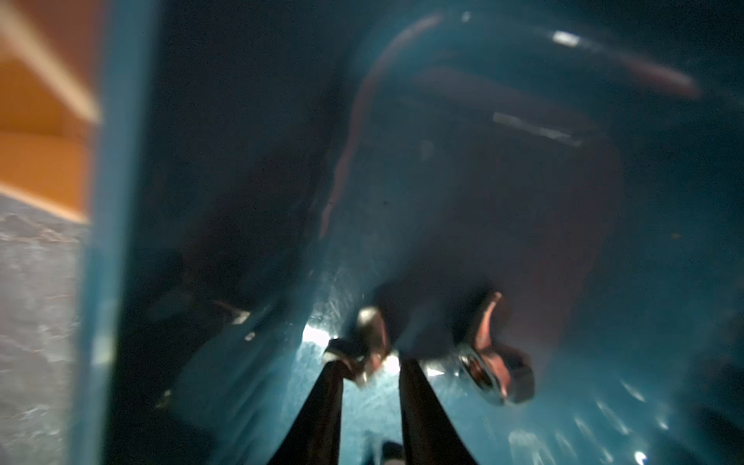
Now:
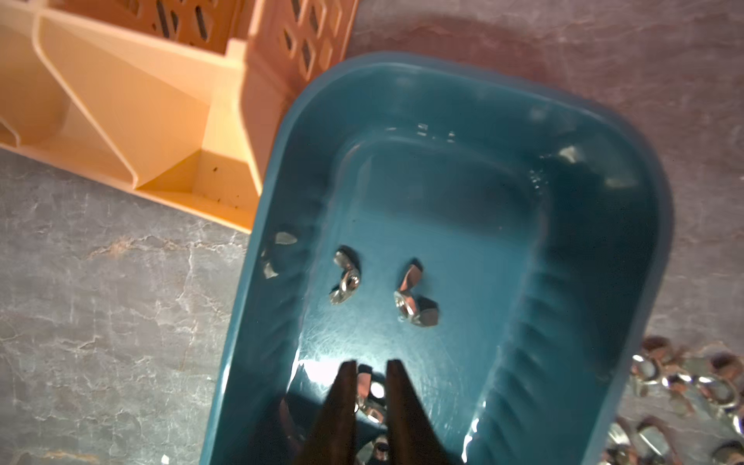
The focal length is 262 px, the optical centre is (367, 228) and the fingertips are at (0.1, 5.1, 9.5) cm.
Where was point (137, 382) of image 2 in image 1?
[32, 440]
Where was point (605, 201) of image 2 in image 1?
out of view
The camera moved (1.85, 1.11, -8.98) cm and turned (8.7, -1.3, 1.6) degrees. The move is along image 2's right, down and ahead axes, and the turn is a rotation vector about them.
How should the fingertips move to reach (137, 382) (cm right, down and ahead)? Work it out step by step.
Same point in image 1: (32, 440)
Lens distortion: small
With the camera's turn undone = (32, 440) rotated by (-8.7, 1.3, -1.6) degrees = (5, 518)
Parallax in y = 518 - 382 = 136 px
Pixels from centre = 518 - 228 = 290 px
Depth = (focal length · move down - pixels from centre · move ahead) / parallax = (262 · 1.11 - 290 · (-8.98)) / 136 = (290.82 - (-2604.2)) / 136 = 2895.02 / 136 = 21.3 cm
Right of the camera ≈ -18.8 cm
Down from the camera ≈ 11.8 cm
Offset = (right, down, depth) - fingertips = (-18.8, 11.8, 21.3) - (0.1, 5.1, 9.5) = (-18.9, 6.7, 11.8) cm
Between the fingers? no
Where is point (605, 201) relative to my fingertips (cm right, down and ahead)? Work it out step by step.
Same point in image 1: out of view, so can't triangulate
Depth ≈ 12.2 cm
Right of the camera = (x - centre x) · depth / focal length = (605 - 367) · 12.2 / 262 = 11.1 cm
Down from the camera = (y - centre y) · depth / focal length = (201 - 228) · 12.2 / 262 = -1.3 cm
Offset = (right, down, depth) - fingertips = (11.1, -1.3, 12.2) - (0.1, 5.1, 9.5) = (11.0, -6.4, 2.7) cm
Between the fingers? no
